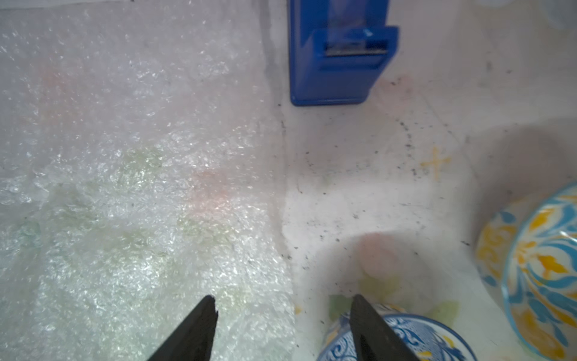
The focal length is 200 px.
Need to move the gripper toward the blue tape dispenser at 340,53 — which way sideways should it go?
right
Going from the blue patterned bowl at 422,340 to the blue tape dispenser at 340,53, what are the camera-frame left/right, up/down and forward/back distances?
left: 0.069 m, up: 0.159 m and back: 0.044 m
